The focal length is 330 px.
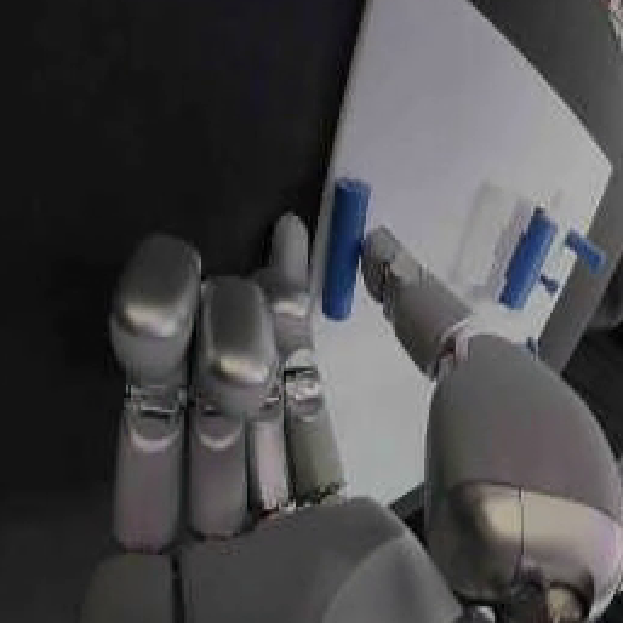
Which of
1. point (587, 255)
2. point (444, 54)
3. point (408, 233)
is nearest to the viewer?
point (444, 54)

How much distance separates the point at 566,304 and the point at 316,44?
0.488 metres

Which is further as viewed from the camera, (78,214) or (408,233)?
(408,233)

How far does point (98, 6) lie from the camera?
0.068 meters

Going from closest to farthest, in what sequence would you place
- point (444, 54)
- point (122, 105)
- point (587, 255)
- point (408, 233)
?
1. point (122, 105)
2. point (444, 54)
3. point (408, 233)
4. point (587, 255)

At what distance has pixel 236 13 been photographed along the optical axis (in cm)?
8.6

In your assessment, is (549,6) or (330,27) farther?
(549,6)

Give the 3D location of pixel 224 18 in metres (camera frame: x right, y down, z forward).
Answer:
(-0.029, -0.074, 0.086)

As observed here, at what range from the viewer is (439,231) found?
0.174 metres

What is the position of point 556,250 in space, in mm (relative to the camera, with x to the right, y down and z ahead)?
(246, -50, 266)

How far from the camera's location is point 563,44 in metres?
0.144

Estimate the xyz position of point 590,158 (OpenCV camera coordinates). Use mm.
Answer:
(267, -121, 227)

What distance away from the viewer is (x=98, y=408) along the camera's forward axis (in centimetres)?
13.2

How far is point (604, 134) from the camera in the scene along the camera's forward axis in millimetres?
225

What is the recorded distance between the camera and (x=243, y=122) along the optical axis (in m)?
0.106

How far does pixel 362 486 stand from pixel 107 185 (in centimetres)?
28.2

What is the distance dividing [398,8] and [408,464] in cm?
32.7

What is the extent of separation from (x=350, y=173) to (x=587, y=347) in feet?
8.936

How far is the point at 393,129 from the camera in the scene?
5.08 inches

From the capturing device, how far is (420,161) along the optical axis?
14.4 cm

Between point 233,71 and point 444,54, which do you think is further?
point 444,54

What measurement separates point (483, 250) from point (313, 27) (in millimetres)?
165
